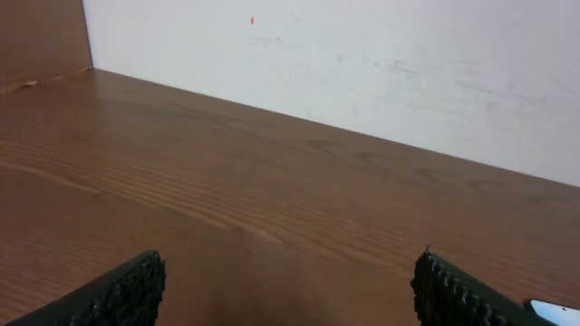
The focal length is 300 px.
| left-right and up-down from the gripper's centerline to the phone at (x=546, y=312) | 26.2 cm to the right, 19.8 cm down |
| remaining gripper advance to the phone at (x=546, y=312) | 13.2 cm |
